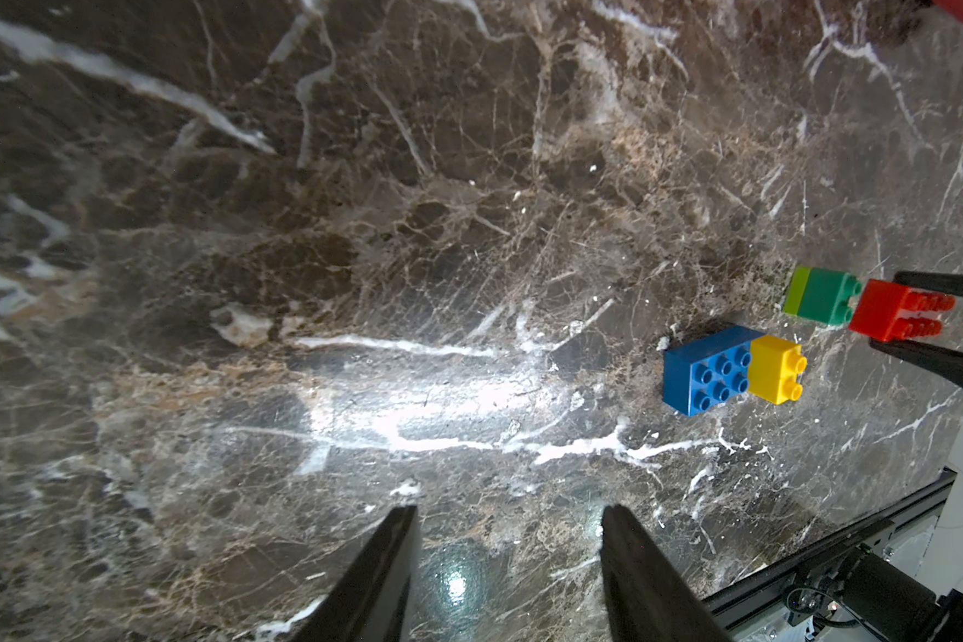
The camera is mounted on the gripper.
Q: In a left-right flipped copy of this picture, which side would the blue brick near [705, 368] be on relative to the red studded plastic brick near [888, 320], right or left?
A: right
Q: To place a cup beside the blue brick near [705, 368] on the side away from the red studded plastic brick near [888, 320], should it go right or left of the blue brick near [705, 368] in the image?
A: left
